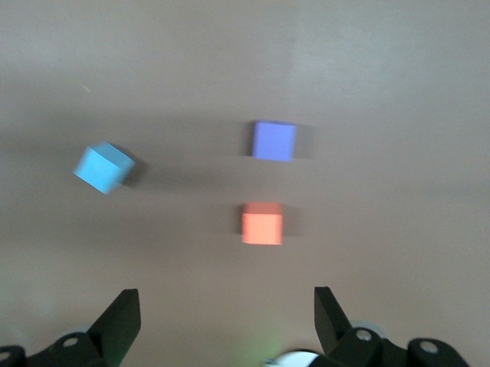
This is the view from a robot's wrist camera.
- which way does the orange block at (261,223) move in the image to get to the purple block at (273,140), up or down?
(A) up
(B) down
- A
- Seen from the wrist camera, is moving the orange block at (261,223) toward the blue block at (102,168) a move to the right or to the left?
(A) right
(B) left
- B
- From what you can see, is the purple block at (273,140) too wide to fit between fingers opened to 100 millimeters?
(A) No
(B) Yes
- A
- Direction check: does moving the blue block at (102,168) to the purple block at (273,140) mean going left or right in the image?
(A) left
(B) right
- B
